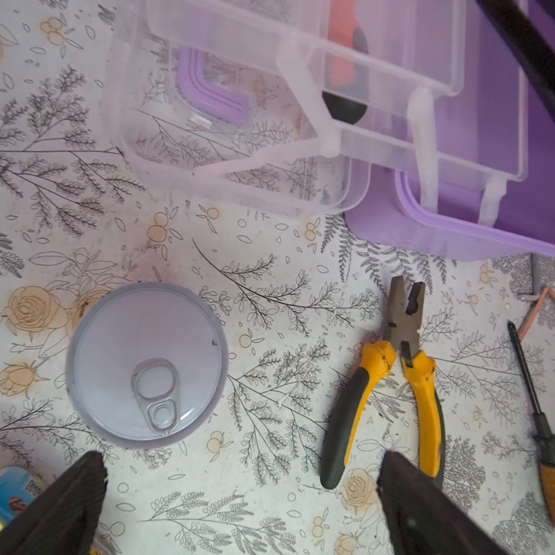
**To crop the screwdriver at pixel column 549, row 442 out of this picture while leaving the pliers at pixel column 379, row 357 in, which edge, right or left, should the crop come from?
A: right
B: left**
A

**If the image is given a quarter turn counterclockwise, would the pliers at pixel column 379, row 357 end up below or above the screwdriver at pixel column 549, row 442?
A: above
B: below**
B

